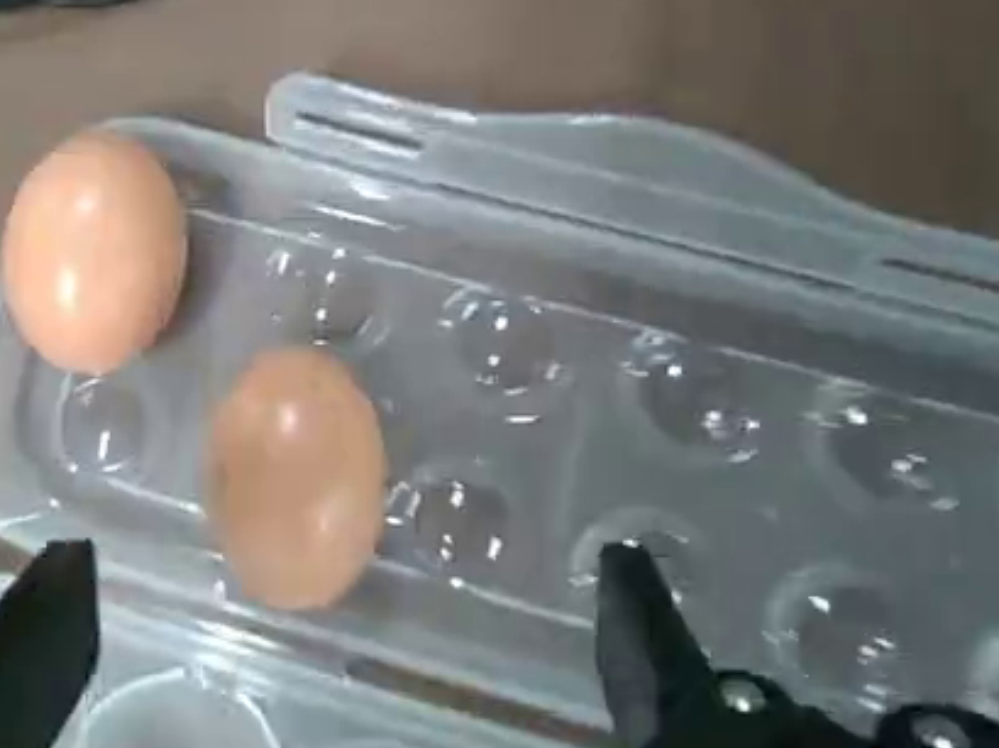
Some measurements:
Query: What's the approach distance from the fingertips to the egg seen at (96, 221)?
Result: 0.067 meters from the fingertips.
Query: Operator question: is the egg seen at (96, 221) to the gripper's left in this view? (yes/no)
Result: yes
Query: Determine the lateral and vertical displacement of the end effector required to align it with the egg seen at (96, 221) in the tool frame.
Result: Go 0.063 meters left and 0.051 meters up.
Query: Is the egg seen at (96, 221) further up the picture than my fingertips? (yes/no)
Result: Yes.
